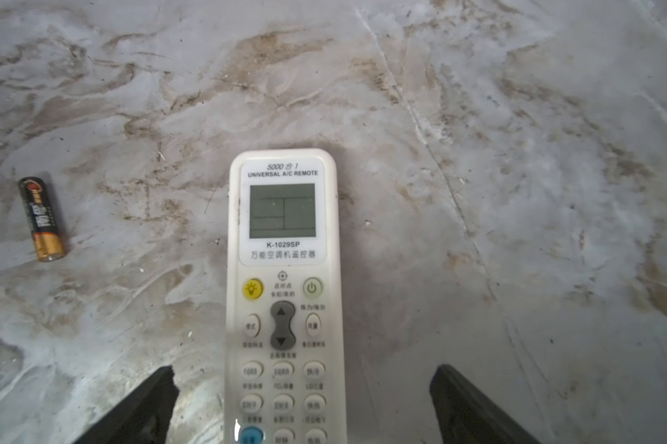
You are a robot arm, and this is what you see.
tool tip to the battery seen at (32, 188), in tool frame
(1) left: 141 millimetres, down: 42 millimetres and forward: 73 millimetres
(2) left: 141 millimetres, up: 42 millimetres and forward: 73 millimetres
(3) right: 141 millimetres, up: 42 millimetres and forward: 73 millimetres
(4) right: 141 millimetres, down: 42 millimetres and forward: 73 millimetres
2
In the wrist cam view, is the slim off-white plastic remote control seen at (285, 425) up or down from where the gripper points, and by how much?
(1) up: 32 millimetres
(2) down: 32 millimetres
2
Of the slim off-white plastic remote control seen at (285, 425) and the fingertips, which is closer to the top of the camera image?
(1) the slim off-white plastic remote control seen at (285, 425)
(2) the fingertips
2
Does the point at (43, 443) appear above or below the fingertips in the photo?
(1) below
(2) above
1
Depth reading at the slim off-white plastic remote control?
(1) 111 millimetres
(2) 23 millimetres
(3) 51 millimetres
1
